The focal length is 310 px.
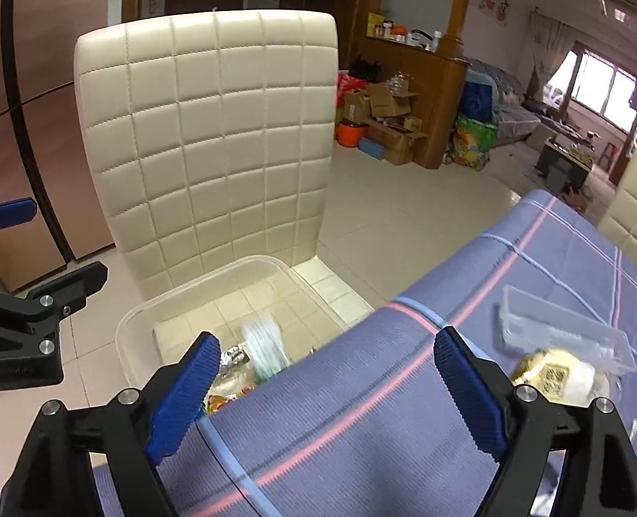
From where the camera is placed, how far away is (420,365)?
18.9cm

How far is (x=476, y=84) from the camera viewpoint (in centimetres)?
201.4

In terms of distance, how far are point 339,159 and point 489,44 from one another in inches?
131.71

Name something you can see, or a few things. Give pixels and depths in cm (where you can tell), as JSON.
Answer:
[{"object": "blue checked tablecloth", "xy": [377, 435], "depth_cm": 15.3}, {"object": "green-and-white milk carton", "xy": [265, 347], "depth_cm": 47.1}, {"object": "clear plastic tray", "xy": [563, 330]}, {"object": "bin", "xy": [207, 280], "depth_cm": 41.5}, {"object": "yellow packet", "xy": [553, 377], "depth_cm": 14.5}]

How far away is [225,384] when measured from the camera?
44.7 centimetres

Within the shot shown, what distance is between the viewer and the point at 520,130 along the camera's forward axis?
299.5cm

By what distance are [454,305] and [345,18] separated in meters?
2.61

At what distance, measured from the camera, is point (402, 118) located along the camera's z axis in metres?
2.01

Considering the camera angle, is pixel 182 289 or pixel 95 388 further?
pixel 95 388

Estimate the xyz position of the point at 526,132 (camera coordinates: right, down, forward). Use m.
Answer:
(2.774, -1.668, 3.183)

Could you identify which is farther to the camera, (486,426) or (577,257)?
(577,257)

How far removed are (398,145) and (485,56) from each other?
289.1 centimetres

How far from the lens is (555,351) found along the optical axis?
0.505 feet

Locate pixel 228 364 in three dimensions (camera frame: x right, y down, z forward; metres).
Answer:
(-0.143, 0.167, 0.453)

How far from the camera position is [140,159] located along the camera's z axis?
334 mm

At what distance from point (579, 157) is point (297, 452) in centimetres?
342.2

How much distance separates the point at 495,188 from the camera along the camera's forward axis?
212.1 centimetres

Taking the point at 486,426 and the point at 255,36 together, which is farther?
the point at 255,36
